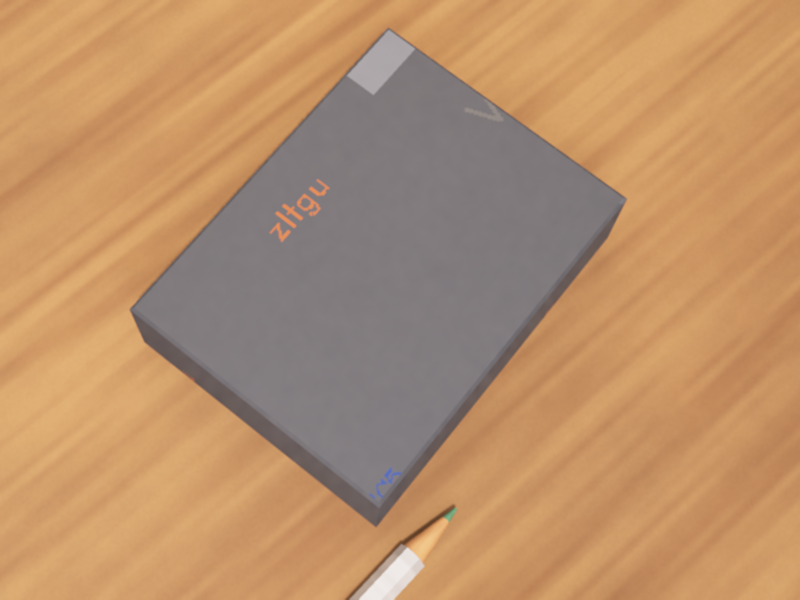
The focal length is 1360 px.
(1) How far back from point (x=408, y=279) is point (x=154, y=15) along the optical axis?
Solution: about 4.8 cm
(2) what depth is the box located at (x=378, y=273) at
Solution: about 30.0 cm
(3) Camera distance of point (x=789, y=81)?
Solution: about 34.9 cm
